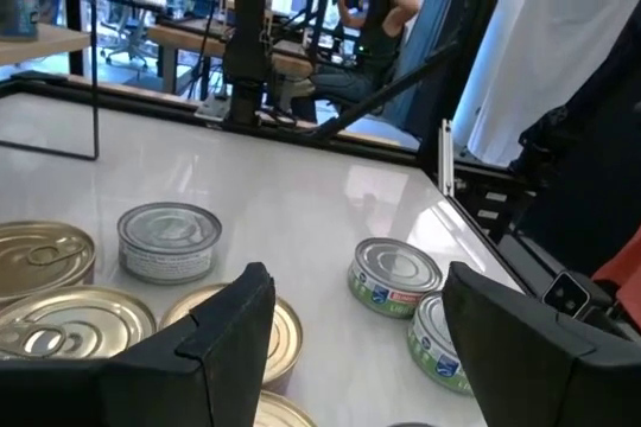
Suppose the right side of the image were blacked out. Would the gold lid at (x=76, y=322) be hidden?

No

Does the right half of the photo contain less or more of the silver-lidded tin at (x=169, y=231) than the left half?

Less

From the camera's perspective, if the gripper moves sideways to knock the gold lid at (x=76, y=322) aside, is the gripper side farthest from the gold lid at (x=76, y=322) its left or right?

Right

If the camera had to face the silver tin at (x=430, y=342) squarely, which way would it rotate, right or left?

Right

